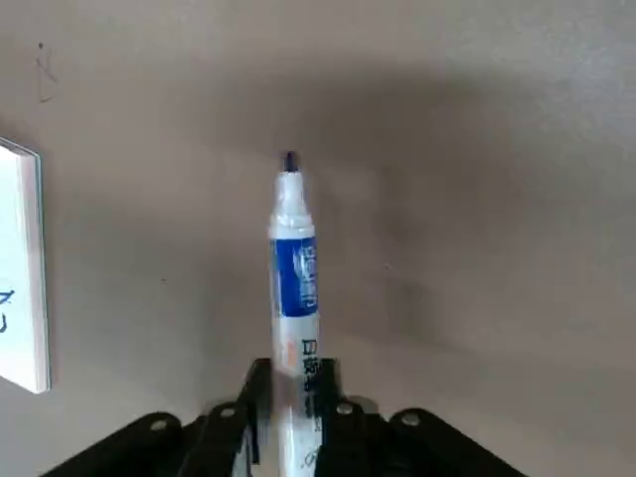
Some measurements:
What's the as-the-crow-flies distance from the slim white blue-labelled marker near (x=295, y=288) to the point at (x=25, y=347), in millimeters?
286 mm
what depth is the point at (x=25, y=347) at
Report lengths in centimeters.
30 cm
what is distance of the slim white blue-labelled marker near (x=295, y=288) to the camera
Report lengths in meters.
0.13 m
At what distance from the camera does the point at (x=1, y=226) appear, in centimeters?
26 cm
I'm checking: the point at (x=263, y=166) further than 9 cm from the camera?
yes
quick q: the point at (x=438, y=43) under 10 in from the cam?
yes
